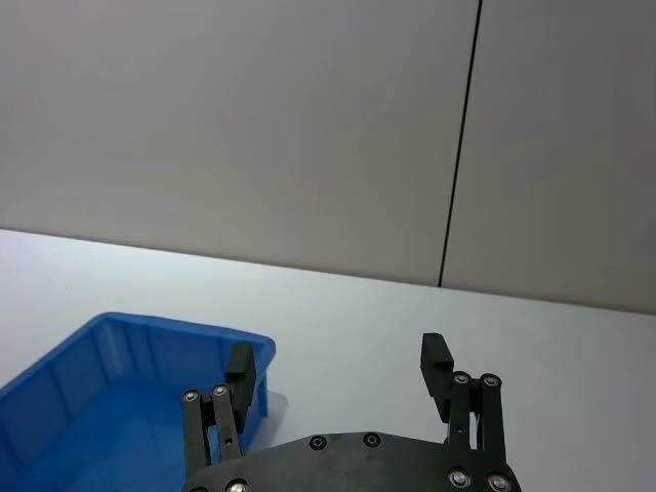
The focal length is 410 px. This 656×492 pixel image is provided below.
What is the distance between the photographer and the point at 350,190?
55.0 centimetres

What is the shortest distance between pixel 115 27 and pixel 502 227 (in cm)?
57.2

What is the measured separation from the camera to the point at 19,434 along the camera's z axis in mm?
301

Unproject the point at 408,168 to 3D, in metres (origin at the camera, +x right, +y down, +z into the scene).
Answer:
(0.105, -0.100, 0.518)

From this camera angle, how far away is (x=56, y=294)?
1.754ft

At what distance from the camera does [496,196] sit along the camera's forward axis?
1.652 feet

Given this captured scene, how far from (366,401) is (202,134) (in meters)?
0.41

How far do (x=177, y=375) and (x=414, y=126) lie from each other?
0.39 meters

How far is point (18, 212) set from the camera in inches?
27.97

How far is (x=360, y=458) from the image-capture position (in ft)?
0.32

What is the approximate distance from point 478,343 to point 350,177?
26.2 centimetres

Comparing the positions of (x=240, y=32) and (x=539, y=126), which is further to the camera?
(x=240, y=32)

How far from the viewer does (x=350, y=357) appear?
44.1 cm

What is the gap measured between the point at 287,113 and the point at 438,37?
20.3 cm

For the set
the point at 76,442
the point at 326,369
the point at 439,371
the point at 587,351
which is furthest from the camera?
the point at 587,351

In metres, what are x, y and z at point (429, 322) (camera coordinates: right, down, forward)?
(0.127, 0.094, 0.498)

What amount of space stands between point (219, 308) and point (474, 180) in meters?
0.36

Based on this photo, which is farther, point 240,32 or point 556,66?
point 240,32

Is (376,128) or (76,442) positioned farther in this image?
(376,128)

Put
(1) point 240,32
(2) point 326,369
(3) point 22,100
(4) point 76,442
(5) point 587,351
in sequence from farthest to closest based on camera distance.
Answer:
(3) point 22,100 → (1) point 240,32 → (5) point 587,351 → (2) point 326,369 → (4) point 76,442

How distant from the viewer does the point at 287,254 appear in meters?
0.62

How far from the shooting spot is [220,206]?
608 mm

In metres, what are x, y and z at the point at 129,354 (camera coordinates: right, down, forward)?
(-0.191, 0.104, 0.389)
